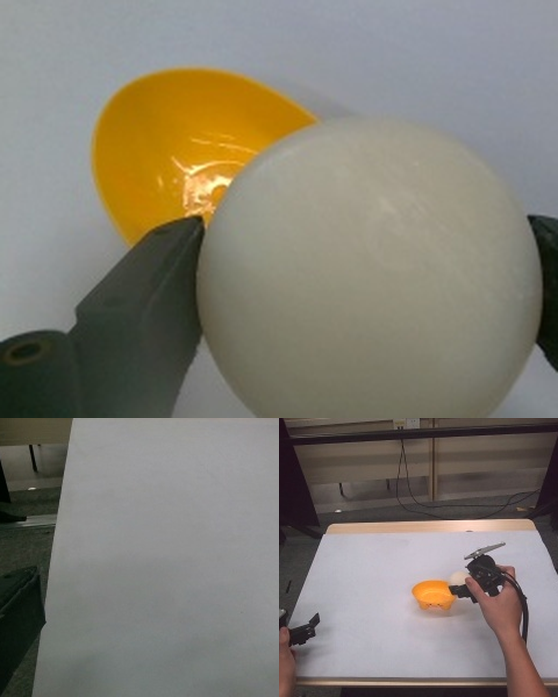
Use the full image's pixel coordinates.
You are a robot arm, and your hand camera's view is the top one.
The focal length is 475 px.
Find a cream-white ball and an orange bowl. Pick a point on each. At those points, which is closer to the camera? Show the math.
Cream-white ball: pixel (369, 288), depth ~ 7.9 cm
Orange bowl: pixel (188, 147), depth ~ 19.5 cm
Compare the depths: 7.9 < 19.5
Closer to the camera: cream-white ball
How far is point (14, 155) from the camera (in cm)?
25.3
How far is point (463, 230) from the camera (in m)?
0.082
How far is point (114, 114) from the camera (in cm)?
18.2
